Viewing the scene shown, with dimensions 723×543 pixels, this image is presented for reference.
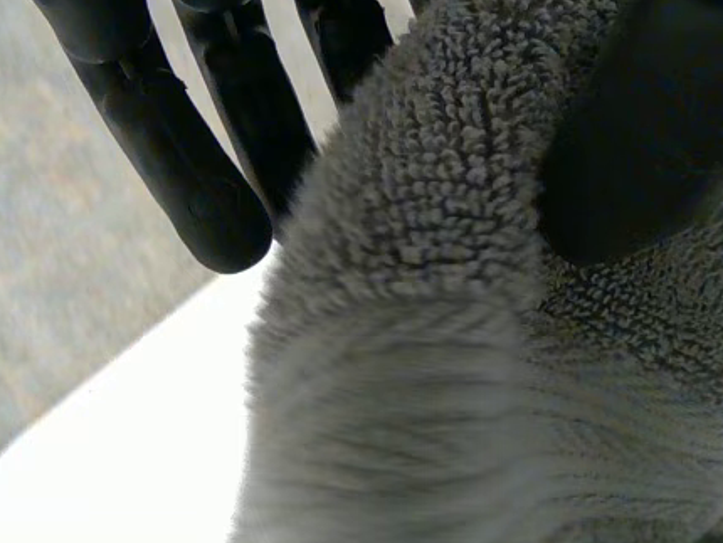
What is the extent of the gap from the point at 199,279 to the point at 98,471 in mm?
238

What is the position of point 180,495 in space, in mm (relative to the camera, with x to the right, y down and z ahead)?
(-104, 129, 392)

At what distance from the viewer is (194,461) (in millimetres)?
414

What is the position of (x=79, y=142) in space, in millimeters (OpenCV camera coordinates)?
(-254, -118, 615)

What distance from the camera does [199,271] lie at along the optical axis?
68.0 cm

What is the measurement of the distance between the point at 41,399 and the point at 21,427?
3.4 cm

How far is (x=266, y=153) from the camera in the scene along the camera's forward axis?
14.4 cm

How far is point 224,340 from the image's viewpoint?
53.9 cm

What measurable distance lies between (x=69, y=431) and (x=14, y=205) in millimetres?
207

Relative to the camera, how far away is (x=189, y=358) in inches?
21.75

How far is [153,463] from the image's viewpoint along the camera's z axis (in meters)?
0.445

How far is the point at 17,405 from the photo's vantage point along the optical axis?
664mm

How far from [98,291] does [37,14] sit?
0.828ft

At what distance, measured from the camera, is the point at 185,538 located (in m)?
0.354

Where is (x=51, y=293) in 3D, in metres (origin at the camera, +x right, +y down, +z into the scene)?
(-0.291, 0.020, 0.644)

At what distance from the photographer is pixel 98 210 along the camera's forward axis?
0.636 metres

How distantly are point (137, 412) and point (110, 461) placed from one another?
4.9 centimetres
